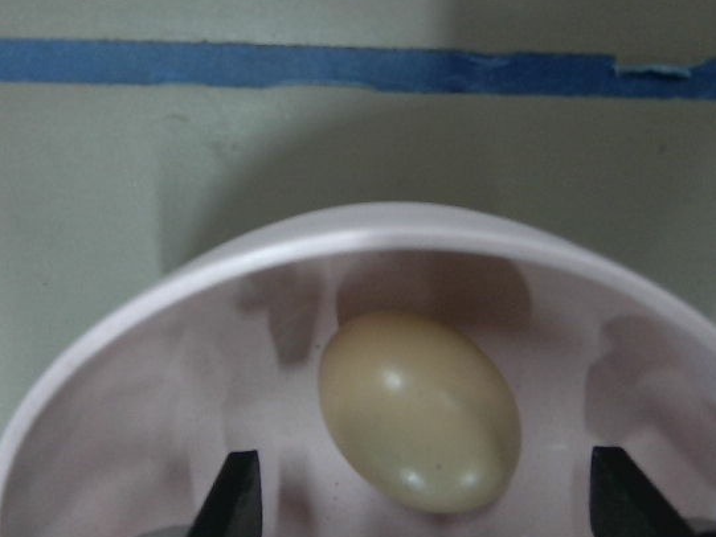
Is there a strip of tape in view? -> Yes, there is.
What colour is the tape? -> Blue
Give me the depth of the point at (412, 369). (Unit: inches) -> In this image, the depth of the point at (412, 369) is roughly 5.4 inches.
From the camera's point of view, is the point at (275, 513) or the egg at (420, 412) farther away? -> From the camera's viewpoint, the farther of the egg at (420, 412) and the point at (275, 513) is the point at (275, 513).
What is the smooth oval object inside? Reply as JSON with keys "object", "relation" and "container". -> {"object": "egg", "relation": "in", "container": "round bowl"}
